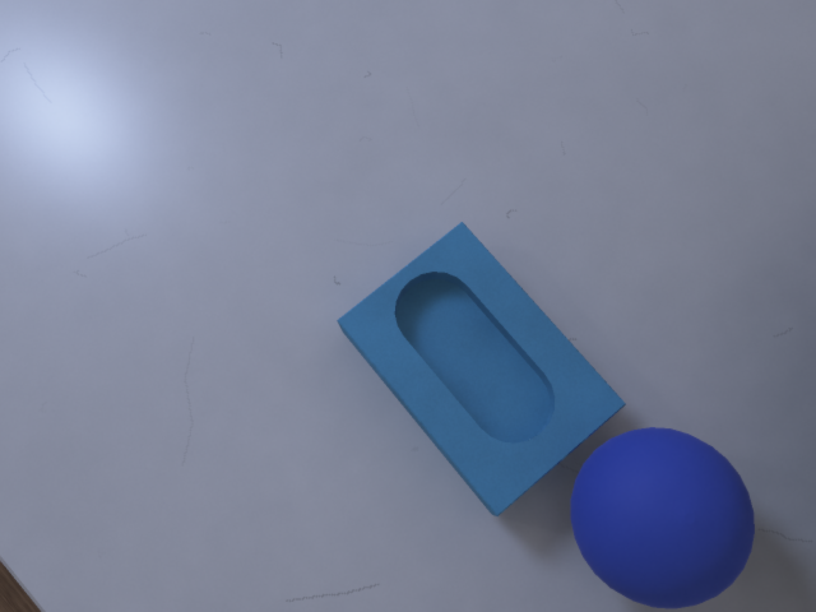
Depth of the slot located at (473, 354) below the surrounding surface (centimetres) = 1.0 cm
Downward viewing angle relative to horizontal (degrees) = 76°
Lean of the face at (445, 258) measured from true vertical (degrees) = 90°
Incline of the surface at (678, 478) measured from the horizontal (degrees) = 23°
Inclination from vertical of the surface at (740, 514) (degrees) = 51°
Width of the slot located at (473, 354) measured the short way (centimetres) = 3.0 cm
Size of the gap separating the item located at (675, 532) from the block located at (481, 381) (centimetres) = 0.5 cm
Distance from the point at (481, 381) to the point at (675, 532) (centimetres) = 8.4 cm
